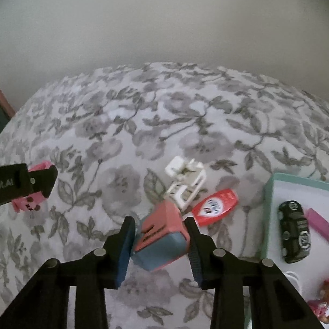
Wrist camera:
### Looking at this photo, what's the depth of the red tube at pixel (215,207) (cm)? No need to be exact.
16cm

### how far apart the teal tray at pixel (266,220) and pixel (111,305)
[cm] No need to be exact.
20cm

### what is distance of the white clip at pixel (186,180) to the camera
[cm] No need to be exact.
16cm

### How far are pixel (193,210) and the red-and-blue block at pixel (164,237) from each other (cm)? No need to be exact.
9cm

### In this picture, how far from the camera is the black toy car at pixel (295,235) (cm)? No need to be exact.
12cm

### Give me the depth of pixel (105,183). [cm] No need to be exact.
22cm

